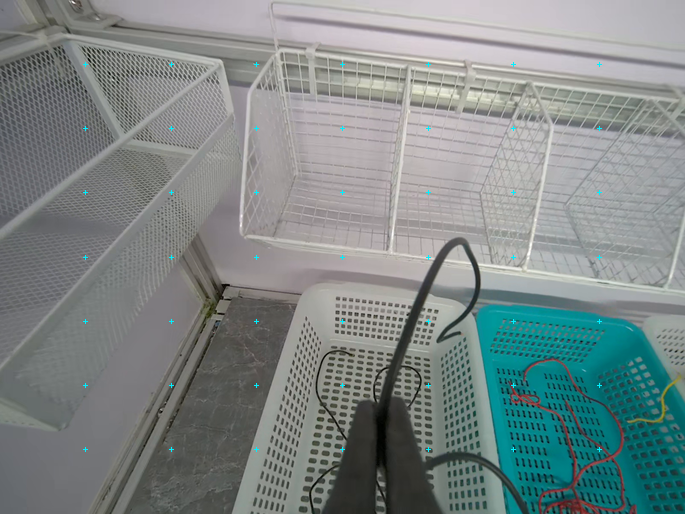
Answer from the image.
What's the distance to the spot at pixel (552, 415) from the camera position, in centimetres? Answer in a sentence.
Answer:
That's 41.7 centimeters.
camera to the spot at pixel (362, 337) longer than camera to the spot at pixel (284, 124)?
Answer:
yes
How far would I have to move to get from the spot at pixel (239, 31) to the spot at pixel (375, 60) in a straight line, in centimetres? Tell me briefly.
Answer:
Close to 13.3 centimeters.
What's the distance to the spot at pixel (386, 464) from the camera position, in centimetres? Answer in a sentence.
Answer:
The spot at pixel (386, 464) sits about 7.0 centimeters away.
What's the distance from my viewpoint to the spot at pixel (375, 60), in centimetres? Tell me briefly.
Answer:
26.0 centimeters or so.
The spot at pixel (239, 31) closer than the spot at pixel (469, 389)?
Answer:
yes
